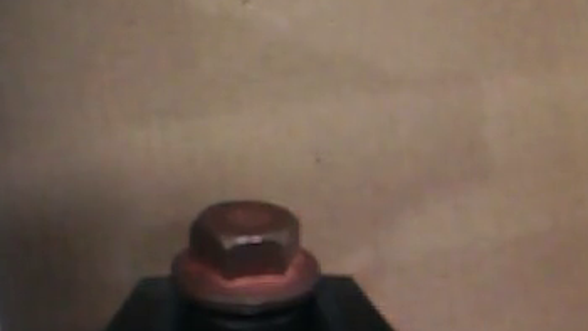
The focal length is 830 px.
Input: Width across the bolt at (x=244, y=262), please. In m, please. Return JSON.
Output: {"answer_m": 0.018}
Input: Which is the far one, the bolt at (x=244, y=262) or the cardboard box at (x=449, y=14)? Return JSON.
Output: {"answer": "cardboard box"}
